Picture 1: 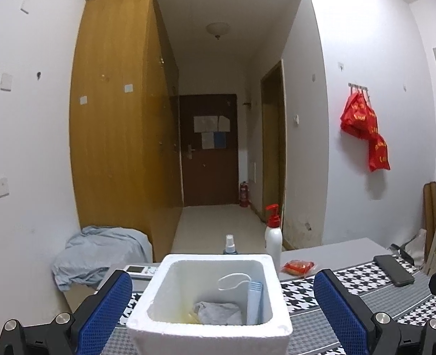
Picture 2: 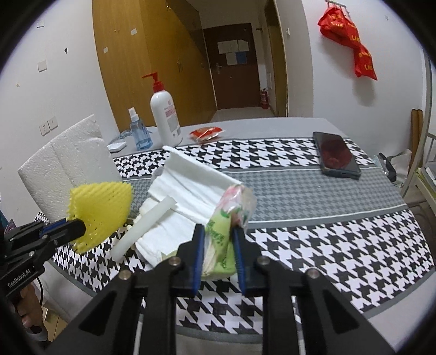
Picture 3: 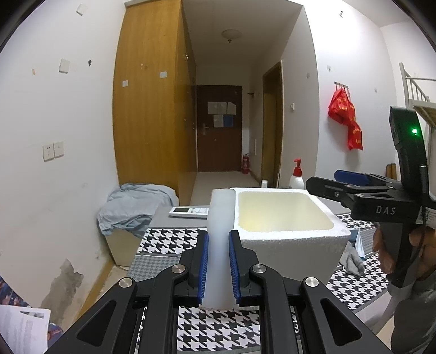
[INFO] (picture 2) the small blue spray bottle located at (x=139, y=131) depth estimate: 16.3 in
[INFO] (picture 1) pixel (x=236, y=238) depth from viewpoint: 101.2 in
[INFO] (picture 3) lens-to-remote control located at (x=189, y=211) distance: 22.1 in
